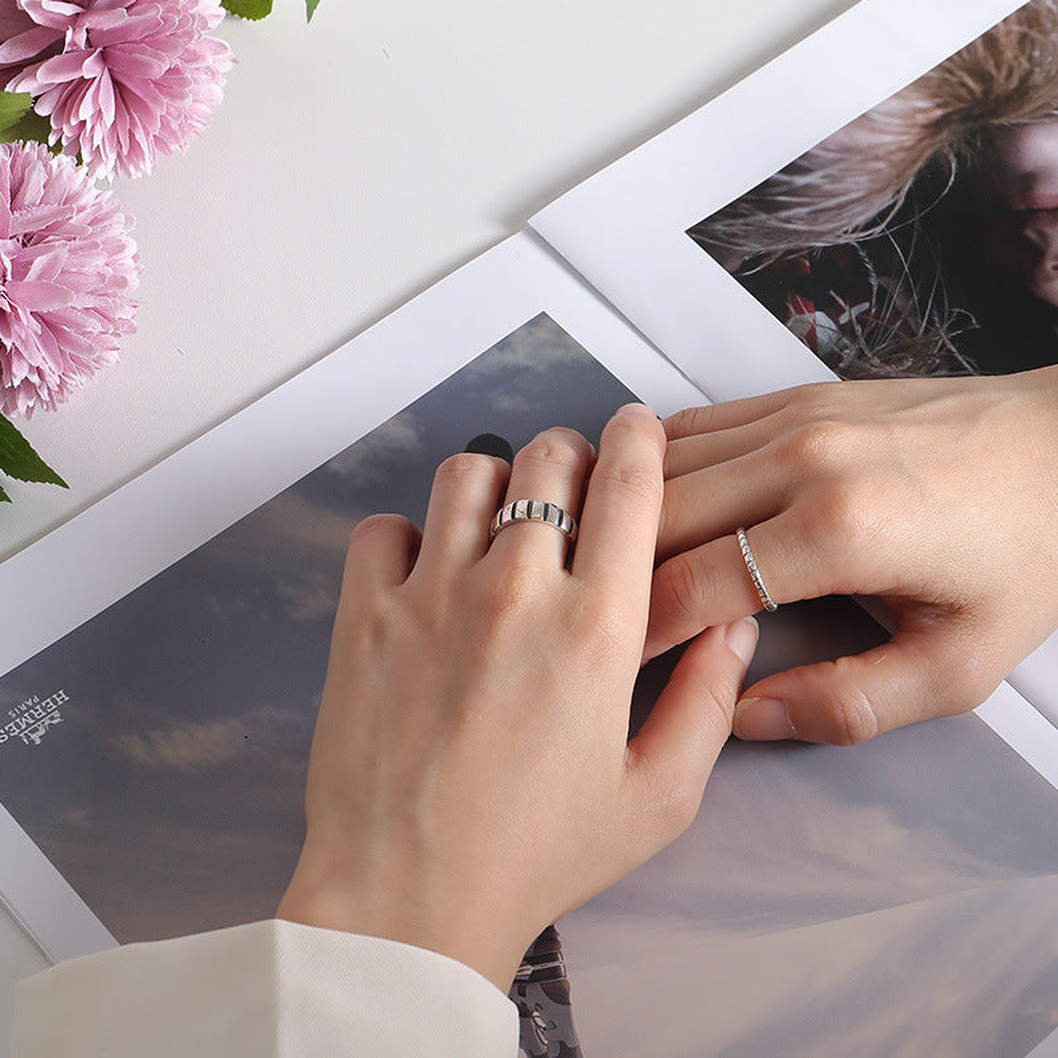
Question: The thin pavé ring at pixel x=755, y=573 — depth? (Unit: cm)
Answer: 35.8 cm

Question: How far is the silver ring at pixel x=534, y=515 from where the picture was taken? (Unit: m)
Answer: 0.357 m

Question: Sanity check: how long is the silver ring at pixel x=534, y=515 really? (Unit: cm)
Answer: 1.8 cm

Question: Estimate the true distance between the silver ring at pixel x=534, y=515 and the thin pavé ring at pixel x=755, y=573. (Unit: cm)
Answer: 5.1 cm

